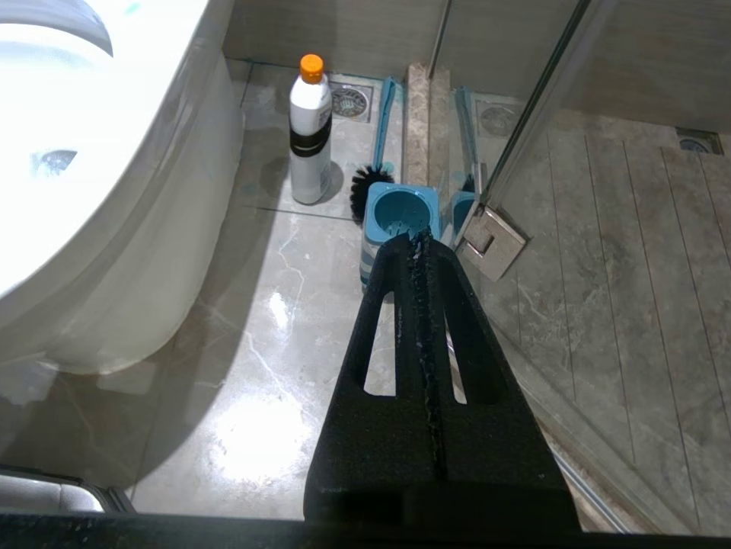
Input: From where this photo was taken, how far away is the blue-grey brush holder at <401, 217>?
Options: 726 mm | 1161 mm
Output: 726 mm
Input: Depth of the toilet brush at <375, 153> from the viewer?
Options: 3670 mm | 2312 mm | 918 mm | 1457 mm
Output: 918 mm
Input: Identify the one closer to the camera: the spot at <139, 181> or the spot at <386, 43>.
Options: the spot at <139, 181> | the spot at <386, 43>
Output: the spot at <139, 181>
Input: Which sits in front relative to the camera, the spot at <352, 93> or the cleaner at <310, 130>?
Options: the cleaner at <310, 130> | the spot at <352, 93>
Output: the cleaner at <310, 130>
